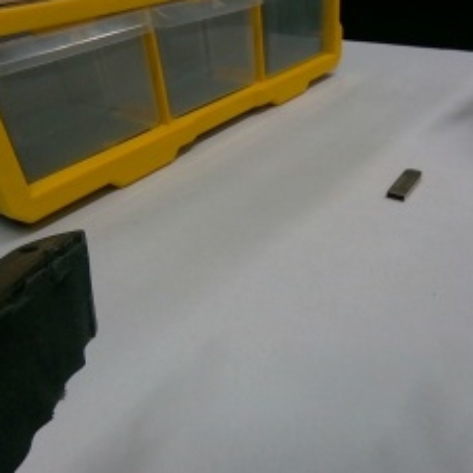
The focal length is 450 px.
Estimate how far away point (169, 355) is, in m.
0.192
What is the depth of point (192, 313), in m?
0.212
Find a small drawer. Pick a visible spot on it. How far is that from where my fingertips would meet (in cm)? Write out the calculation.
Where the fingertips would meet: at (311, 263), depth ≈ 11.4 cm
Small drawer: at (69, 73), depth ≈ 27.1 cm
Forward = object depth - fingertip depth = 27.1 - 11.4 = 15.7 cm
Right of the fingertips ≈ -13.2 cm
Down from the fingertips ≈ -10.4 cm
Straight-line distance = sqrt(forward^2 + right^2 + down^2) = sqrt(15.7^2 + (-13.2)^2 + (-10.4)^2) = 23.0 cm
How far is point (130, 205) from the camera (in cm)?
29.9
